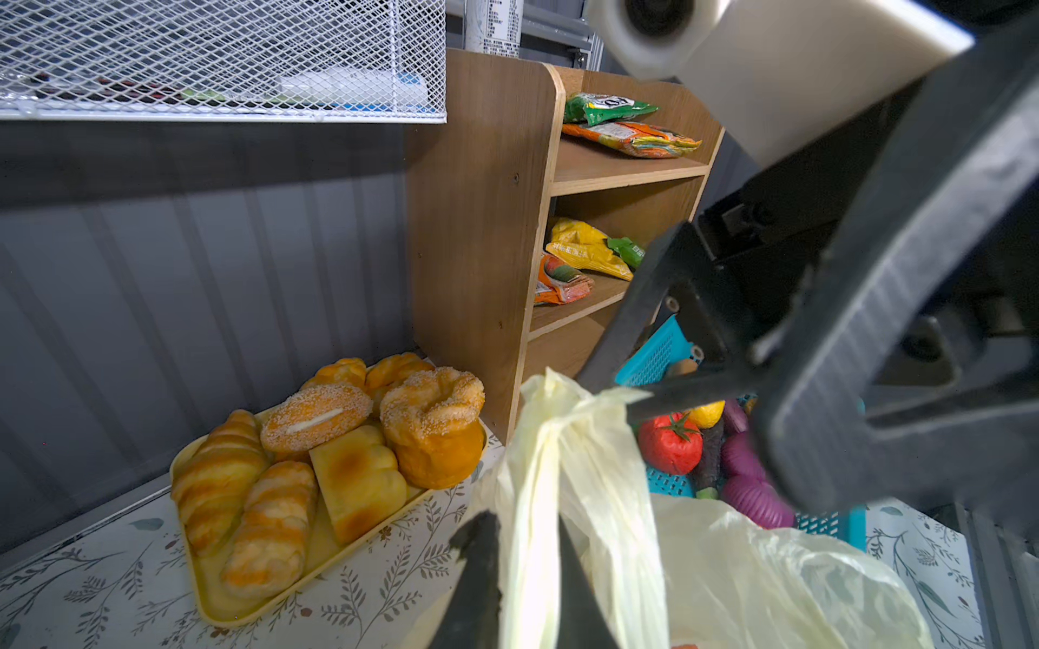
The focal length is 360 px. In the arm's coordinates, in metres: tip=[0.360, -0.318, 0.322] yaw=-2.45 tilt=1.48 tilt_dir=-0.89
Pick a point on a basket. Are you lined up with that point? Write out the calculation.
Basket: pixel (95, 59)
Going straight down, the gripper lands at: (516, 535)
Error right in the picture ≈ -0.244 m
Error up in the picture ≈ 0.197 m
Picture right, in the arm's axes = (cos(yaw), sin(yaw)) = (cos(-2.45), sin(-2.45)) = (-0.770, -0.638)
Picture up, in the arm's axes = (-sin(yaw), cos(yaw)) = (0.638, -0.770)
Move = error right * picture right + error up * picture up = -0.244 * (-0.770, -0.638) + 0.197 * (0.638, -0.770) = (0.314, 0.004) m
New position = tip + move = (0.360, -0.318) + (0.314, 0.004) = (0.674, -0.314) m
Distance to move = sqrt(0.314^2 + 0.004^2) = 0.314 m
Lined up (within 0.02 m)? 0.314 >= 0.02, so no
